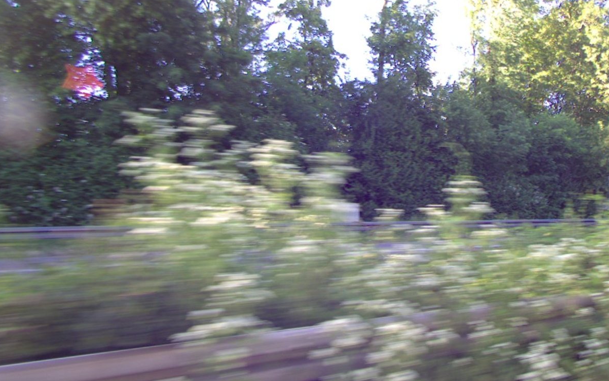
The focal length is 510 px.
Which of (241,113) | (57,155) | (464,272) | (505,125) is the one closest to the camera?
(464,272)

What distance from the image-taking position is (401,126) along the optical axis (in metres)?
24.1

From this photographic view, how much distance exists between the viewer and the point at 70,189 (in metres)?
16.9

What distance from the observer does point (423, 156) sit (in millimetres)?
24577

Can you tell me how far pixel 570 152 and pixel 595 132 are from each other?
2.00 meters

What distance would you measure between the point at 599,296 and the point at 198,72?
57.8ft

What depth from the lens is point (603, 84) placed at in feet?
123

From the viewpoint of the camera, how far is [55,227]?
15.0m

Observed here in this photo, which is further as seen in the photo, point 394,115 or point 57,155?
point 394,115

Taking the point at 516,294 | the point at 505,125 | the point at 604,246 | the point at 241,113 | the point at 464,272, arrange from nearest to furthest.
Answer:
the point at 464,272
the point at 516,294
the point at 604,246
the point at 241,113
the point at 505,125

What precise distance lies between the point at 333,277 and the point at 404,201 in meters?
20.2

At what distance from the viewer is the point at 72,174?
17.6m

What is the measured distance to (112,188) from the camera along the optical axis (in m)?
17.8

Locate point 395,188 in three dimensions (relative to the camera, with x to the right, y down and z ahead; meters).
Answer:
(4.24, -0.10, 23.14)

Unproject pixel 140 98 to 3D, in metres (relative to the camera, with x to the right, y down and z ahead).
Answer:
(-5.89, -3.21, 18.94)

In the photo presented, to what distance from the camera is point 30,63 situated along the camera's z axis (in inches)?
847

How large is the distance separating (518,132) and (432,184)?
21.0ft

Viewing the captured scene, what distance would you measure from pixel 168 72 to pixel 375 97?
936cm

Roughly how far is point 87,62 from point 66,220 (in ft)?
18.4

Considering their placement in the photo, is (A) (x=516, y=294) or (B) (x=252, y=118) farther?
(B) (x=252, y=118)

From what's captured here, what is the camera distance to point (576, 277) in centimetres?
369

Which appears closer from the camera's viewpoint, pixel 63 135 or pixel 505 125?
pixel 63 135

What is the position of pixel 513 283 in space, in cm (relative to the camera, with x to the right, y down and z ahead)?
(136, 58, 318)
